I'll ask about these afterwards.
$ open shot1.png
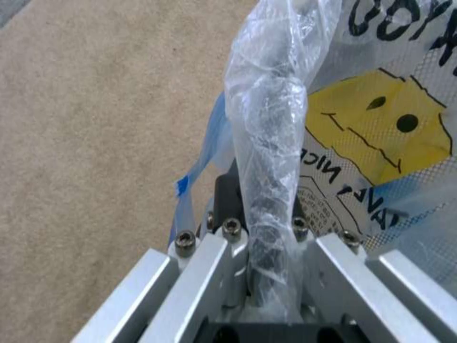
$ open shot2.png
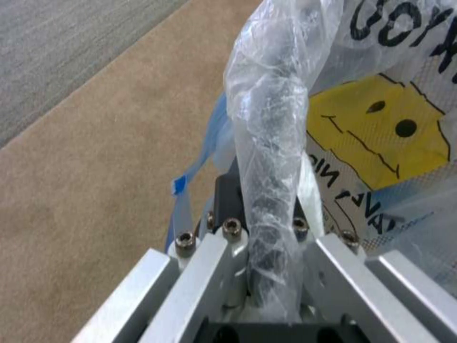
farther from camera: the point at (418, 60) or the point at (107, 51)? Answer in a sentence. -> The point at (107, 51) is farther.
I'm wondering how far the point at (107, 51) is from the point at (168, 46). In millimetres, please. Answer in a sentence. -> I get 188 millimeters.
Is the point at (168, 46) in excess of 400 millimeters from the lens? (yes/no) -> Yes
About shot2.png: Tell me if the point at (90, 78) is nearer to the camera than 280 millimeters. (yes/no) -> No
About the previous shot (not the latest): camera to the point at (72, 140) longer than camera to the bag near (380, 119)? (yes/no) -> Yes
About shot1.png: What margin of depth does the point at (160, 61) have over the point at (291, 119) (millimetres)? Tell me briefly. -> 455 millimeters.
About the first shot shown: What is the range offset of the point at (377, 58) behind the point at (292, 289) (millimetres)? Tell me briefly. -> Approximately 64 millimeters.
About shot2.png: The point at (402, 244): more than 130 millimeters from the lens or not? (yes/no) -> Yes
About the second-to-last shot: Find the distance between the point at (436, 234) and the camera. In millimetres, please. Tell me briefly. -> Roughly 195 millimeters.
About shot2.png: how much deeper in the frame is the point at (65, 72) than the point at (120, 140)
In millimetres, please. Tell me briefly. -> Around 97 millimeters, I think.
